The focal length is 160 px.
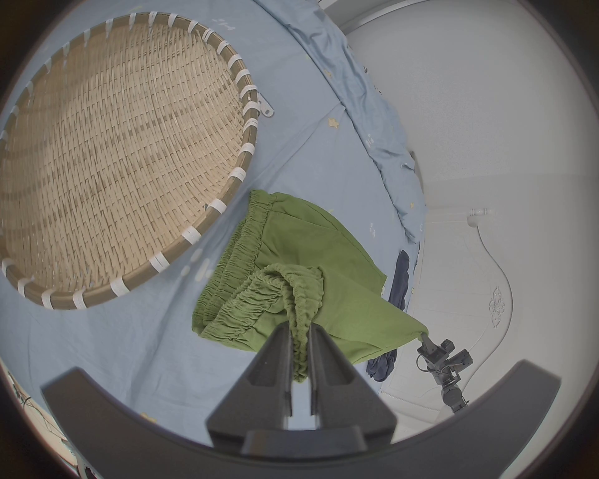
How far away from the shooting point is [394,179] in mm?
524

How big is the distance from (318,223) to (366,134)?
0.38 metres

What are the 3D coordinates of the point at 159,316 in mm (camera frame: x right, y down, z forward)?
(-143, 79, 124)

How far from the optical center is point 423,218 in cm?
77.9

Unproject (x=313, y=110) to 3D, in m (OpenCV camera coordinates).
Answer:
(0.030, -0.267, 0.280)

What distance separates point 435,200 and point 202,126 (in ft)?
5.67

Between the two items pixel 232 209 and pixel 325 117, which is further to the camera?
pixel 325 117

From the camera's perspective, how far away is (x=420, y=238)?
2.490 feet

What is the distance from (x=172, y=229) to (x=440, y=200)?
1768mm

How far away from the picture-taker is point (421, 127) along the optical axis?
3.181 feet

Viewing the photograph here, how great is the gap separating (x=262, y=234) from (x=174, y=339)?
0.519 ft

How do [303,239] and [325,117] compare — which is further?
[325,117]

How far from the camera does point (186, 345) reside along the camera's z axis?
13.9cm

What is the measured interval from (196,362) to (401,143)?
870mm

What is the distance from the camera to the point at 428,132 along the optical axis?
0.97 meters

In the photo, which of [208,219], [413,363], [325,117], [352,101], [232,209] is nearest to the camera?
[208,219]

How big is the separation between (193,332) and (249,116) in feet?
0.74

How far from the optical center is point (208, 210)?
0.304ft

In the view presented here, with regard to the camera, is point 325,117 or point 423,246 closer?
point 325,117

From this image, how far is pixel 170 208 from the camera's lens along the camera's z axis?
11.6cm

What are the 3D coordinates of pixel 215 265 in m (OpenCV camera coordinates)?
(-0.094, 0.028, 0.167)

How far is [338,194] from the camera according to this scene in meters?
0.33

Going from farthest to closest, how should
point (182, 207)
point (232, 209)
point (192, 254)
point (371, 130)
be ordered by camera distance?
point (371, 130)
point (232, 209)
point (192, 254)
point (182, 207)
